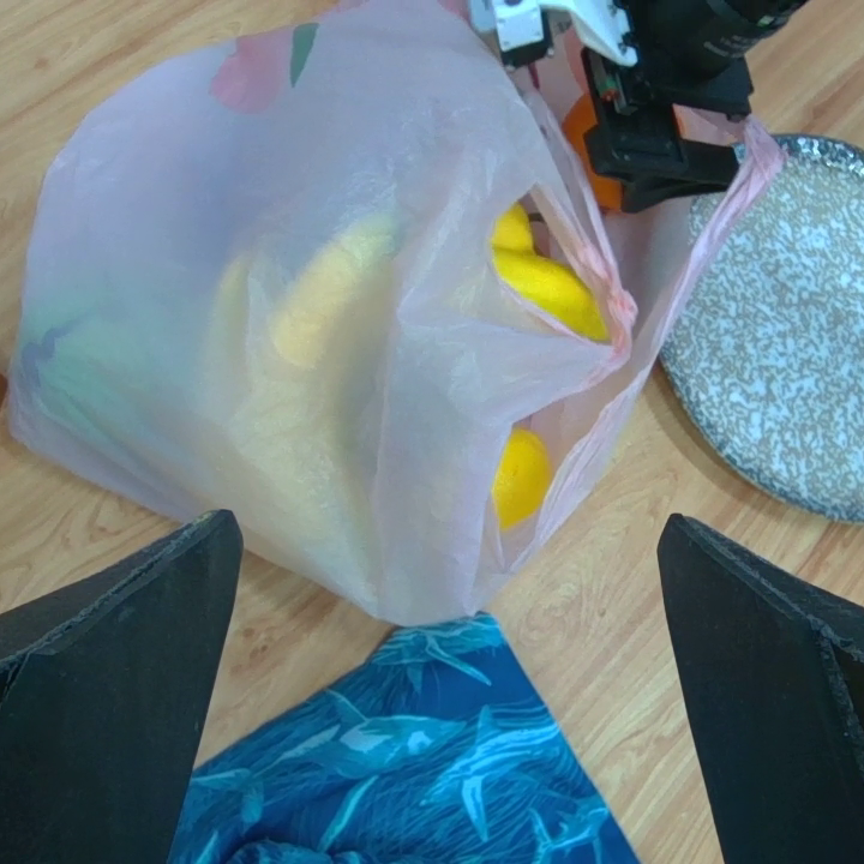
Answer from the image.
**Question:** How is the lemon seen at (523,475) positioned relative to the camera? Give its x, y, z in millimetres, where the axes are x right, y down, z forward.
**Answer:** (36, 18, 392)

